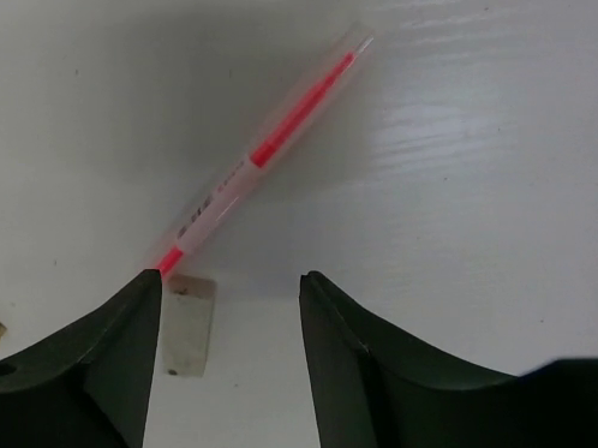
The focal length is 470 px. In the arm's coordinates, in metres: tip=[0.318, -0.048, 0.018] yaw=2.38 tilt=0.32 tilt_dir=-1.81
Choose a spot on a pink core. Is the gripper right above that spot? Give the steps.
Pink core: at (259, 148)
Going straight down, the gripper lands at: (244, 216)
Gap right in the image: about 0.005 m
Gap up in the image: about 0.030 m
Image right, in the arm's axes = (cos(yaw), sin(yaw)) = (cos(2.38), sin(2.38)) = (-0.724, 0.690)
Image up, in the arm's axes = (-sin(yaw), cos(yaw)) = (-0.690, -0.724)
Move = gap right * image right + gap up * image up = 0.005 * (-0.724, 0.690) + 0.030 * (-0.690, -0.724) = (-0.024, -0.018) m
Goal = tip + move = (0.318, -0.048) + (-0.024, -0.018) = (0.294, -0.066) m
Distance to move = sqrt((-0.024)^2 + (-0.018)^2) = 0.030 m
Lined up (within 0.02 m)? 0.030 >= 0.02, so no
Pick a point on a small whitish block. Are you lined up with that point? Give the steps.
Small whitish block: at (185, 324)
Going straight down, the gripper lands at: (244, 216)
Gap right in the image: about -0.025 m
Gap up in the image: about -0.051 m
Image right, in the arm's axes = (cos(yaw), sin(yaw)) = (cos(2.38), sin(2.38)) = (-0.724, 0.690)
Image up, in the arm's axes = (-sin(yaw), cos(yaw)) = (-0.690, -0.724)
Move = gap right * image right + gap up * image up = -0.025 * (-0.724, 0.690) + (-0.051) * (-0.690, -0.724) = (0.053, 0.020) m
Goal = tip + move = (0.318, -0.048) + (0.053, 0.020) = (0.371, -0.028) m
Distance to move = sqrt(0.053^2 + 0.020^2) = 0.057 m
Lined up (within 0.02 m)? 0.057 >= 0.02, so no
